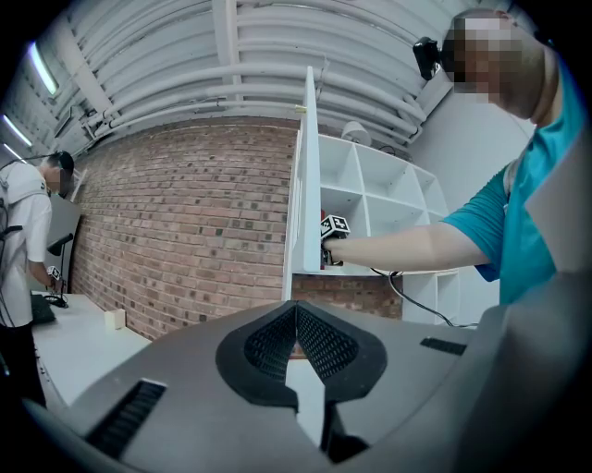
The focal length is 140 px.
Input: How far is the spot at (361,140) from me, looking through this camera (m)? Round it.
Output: 0.80
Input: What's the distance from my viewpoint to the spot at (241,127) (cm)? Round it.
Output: 99
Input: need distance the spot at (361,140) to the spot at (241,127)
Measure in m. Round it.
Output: 0.97
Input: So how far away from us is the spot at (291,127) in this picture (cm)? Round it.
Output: 105
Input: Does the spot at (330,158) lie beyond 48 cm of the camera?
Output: yes
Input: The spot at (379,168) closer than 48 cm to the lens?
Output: no
